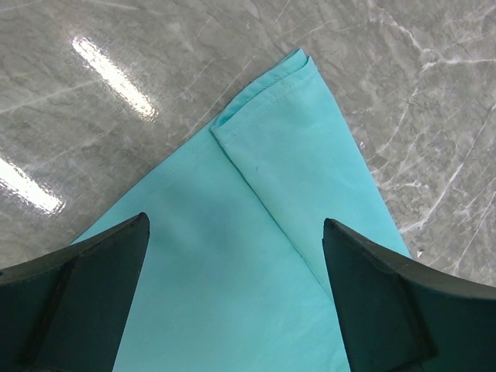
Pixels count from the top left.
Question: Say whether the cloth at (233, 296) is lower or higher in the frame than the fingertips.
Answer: In the frame, the cloth at (233, 296) appears lower than the fingertips.

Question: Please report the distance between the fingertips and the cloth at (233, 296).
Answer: About 15.3 cm straight-line.

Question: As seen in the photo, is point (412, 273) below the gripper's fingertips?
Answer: Yes.

